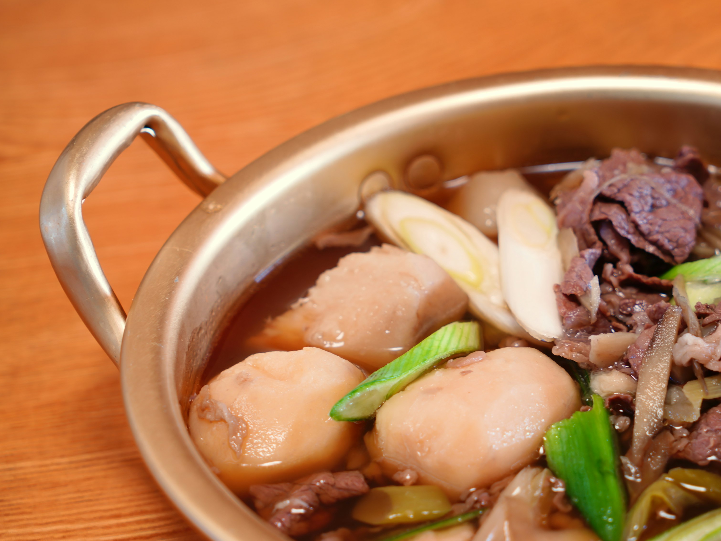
the shredded vegetable @ (406, 370) estimated length ... 42 mm
depth order the white leek slice @ (446, 249) vs the boiled potato-like chunk @ (473, 419) - farther ... The white leek slice
physical length of the white leek slice @ (446, 249) ... 59 mm
the pale round dumpling-like piece @ (370, 307) actual length ... 56 mm
the steam-cooked meat @ (635, 205) width across ... 40 mm
the boiled potato-like chunk @ (473, 419) end-to-end length ... 50 mm
the steam-cooked meat @ (635, 205) depth value ... 249 mm
